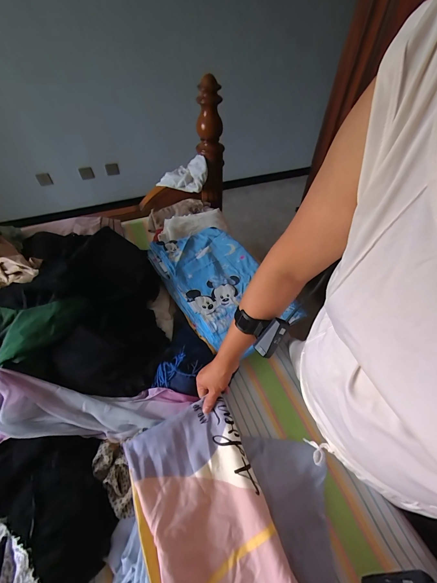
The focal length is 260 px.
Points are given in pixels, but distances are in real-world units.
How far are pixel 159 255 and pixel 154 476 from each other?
58.1cm

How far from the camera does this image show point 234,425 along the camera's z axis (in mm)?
534

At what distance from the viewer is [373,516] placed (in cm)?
54.4

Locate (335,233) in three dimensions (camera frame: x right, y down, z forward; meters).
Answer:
(0.133, -0.065, 0.293)

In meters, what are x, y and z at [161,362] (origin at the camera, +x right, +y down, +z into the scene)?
(-0.138, 0.172, 0.628)

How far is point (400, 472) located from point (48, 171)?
221.9 centimetres

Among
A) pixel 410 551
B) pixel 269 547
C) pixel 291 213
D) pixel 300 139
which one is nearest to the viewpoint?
pixel 269 547

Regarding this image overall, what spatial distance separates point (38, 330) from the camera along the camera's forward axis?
56.0 cm

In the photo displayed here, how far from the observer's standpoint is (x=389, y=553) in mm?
499

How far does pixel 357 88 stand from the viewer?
1.051 meters

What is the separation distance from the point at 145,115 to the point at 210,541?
3.490 ft

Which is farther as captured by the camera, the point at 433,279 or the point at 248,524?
the point at 248,524

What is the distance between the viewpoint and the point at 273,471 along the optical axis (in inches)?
20.22

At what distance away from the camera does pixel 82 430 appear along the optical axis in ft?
1.837

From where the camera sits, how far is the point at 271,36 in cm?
92.7

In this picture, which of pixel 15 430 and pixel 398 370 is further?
pixel 15 430

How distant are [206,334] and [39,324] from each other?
0.382 meters

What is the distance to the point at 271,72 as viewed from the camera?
1.068m

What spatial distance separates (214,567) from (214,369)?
30.4 centimetres

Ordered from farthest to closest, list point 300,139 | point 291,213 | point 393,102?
point 291,213
point 300,139
point 393,102

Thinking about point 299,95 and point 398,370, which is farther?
point 299,95

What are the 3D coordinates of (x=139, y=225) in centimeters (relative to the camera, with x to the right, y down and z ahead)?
(-34.3, -28.5, 112.6)

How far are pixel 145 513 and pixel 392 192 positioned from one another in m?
0.576
